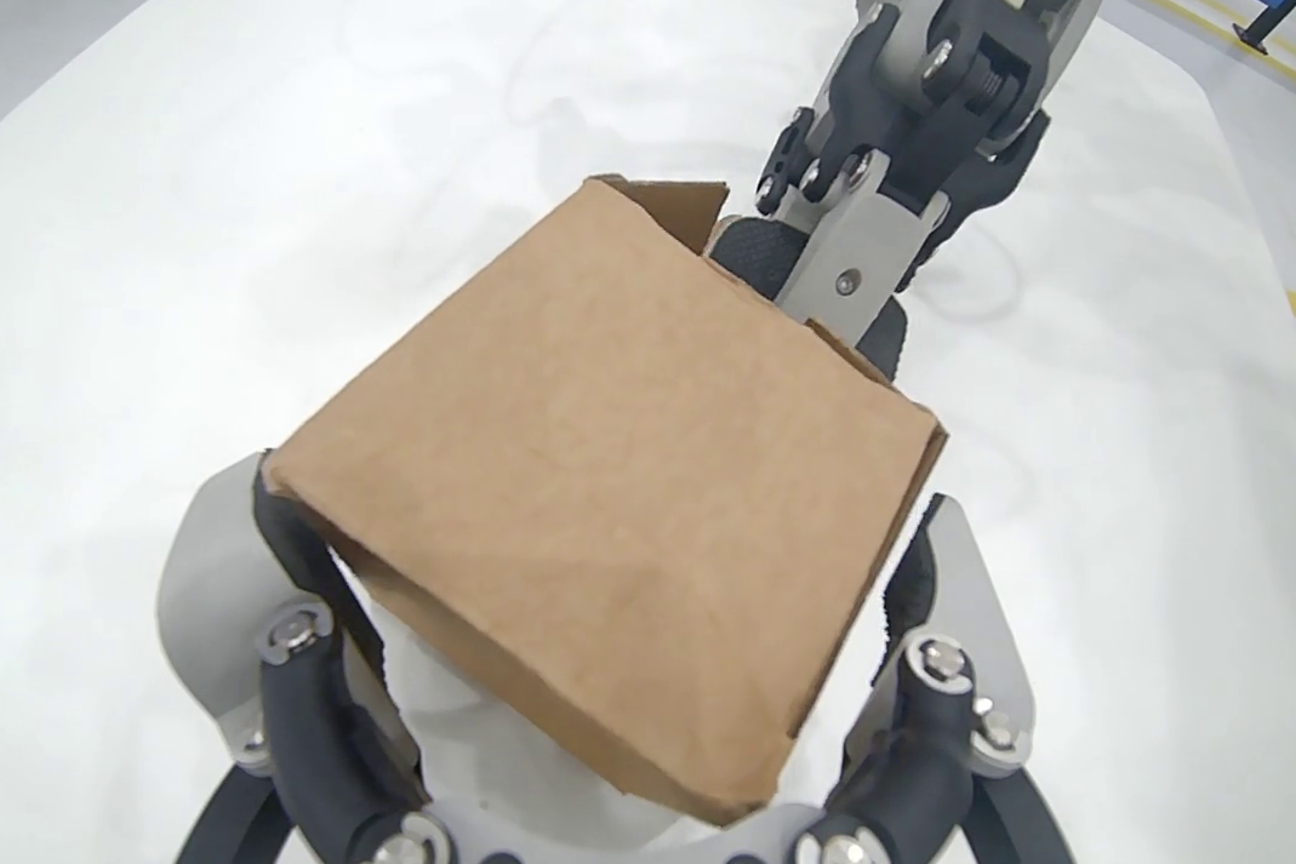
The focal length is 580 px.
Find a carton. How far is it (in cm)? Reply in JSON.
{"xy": [617, 504], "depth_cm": 9.2}
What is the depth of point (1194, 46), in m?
2.005
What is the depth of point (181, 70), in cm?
20.5
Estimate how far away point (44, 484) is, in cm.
14.0
